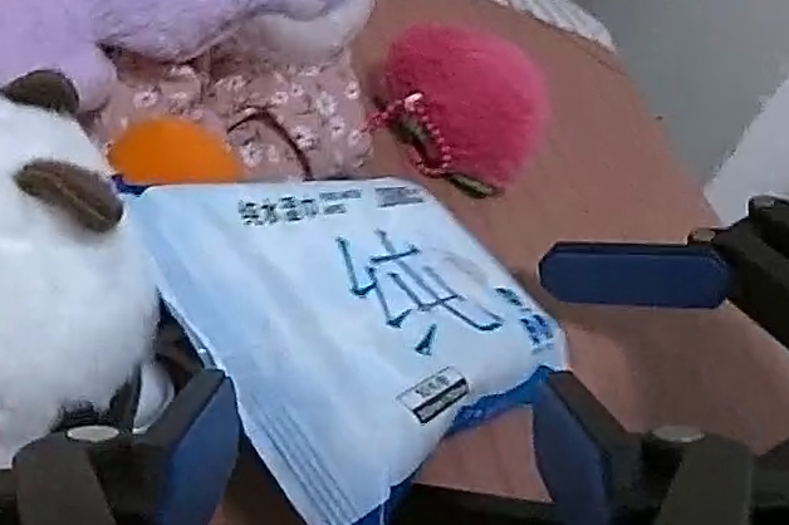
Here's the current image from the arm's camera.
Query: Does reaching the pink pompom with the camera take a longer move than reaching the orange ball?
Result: yes
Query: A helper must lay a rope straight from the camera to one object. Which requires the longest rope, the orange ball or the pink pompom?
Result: the pink pompom
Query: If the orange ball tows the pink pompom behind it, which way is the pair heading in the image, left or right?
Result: left
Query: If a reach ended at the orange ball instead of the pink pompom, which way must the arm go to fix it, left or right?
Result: right
